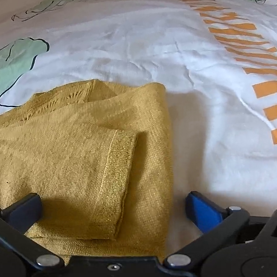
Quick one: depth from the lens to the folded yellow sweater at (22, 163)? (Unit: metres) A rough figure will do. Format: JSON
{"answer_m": 0.15}
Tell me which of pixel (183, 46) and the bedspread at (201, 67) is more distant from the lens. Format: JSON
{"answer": "pixel (183, 46)"}
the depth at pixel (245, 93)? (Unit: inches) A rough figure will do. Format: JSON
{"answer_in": 8}
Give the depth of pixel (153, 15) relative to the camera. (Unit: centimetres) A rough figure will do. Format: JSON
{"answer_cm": 36}
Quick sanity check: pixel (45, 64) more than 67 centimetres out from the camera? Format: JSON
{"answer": false}
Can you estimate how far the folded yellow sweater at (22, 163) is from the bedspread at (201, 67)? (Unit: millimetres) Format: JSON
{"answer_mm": 204}
